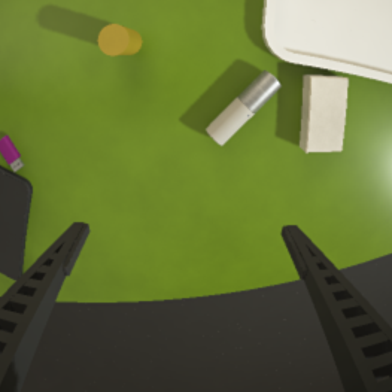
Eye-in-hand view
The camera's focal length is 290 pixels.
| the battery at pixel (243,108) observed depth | 20 centimetres |
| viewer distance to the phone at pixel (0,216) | 26 centimetres |
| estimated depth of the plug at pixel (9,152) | 23 centimetres |
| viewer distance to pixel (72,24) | 19 centimetres |
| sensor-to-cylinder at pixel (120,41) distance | 16 centimetres |
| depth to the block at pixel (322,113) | 21 centimetres |
